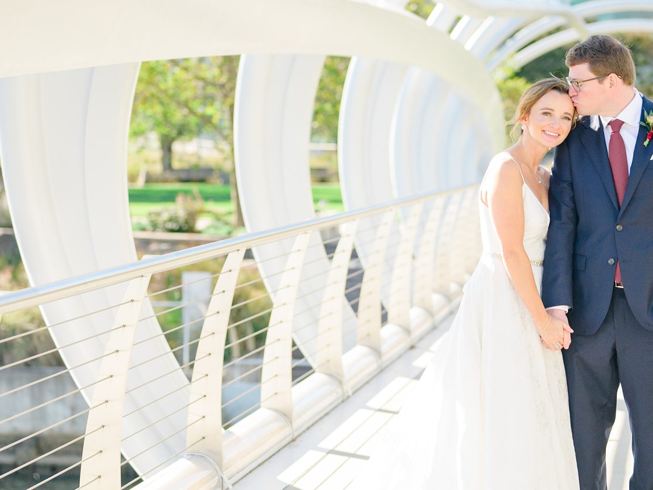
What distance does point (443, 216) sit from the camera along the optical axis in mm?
11364

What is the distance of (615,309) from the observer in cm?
399

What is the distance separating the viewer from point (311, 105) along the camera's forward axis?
11989mm

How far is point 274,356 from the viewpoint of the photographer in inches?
241

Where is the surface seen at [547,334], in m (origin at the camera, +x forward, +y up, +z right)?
(3.93, -0.29, 0.71)

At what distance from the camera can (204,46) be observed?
6.41m

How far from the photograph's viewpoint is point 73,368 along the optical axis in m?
5.19

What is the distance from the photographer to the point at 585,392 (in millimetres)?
4064

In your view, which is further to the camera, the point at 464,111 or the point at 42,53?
the point at 464,111

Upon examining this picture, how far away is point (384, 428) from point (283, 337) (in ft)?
2.43

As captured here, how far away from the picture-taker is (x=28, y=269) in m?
6.48

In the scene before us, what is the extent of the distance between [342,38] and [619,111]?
212 inches

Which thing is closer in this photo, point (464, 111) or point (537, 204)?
point (537, 204)

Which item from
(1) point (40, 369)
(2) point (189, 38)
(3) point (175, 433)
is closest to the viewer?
(3) point (175, 433)

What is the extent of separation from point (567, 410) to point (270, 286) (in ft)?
19.2

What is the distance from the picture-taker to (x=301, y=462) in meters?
5.66

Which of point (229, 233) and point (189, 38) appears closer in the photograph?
point (189, 38)

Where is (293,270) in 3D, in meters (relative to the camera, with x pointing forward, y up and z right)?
(6.24, -0.13, -0.16)

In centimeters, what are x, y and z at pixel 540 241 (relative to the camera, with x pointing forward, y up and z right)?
(409, 1, 72)

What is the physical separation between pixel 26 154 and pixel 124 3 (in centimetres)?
119

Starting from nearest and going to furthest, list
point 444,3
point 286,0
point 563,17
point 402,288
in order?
point 286,0 < point 402,288 < point 444,3 < point 563,17

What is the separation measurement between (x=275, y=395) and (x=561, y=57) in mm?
43837

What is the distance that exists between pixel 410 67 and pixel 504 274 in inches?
573
